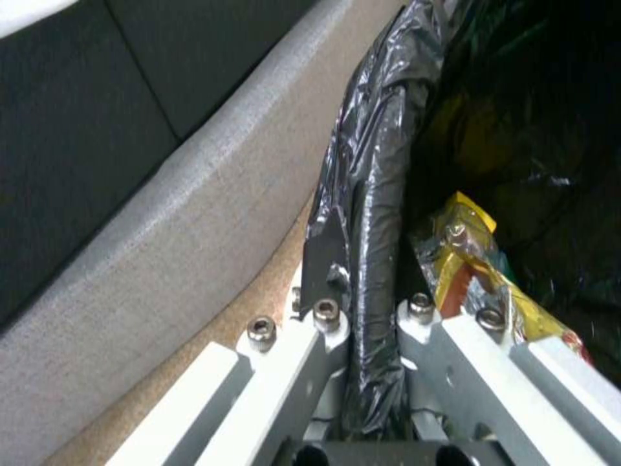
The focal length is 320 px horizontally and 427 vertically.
Depth of the spot at x=73, y=275 from the viewer? In cm, please.
28.4cm.
Depth of the spot at x=99, y=252 from the viewer? In cm, please.
29.1cm.
Depth of the spot at x=71, y=331 from the viewer? In cm, please.
30.2cm.
Depth of the spot at x=326, y=235 from the viewer? In cm, please.
12.3cm.
Depth of the spot at x=130, y=115 from the viewer? In cm, please.
27.9cm.
Depth of the spot at x=213, y=286 from the viewer? In cm, please.
40.2cm.
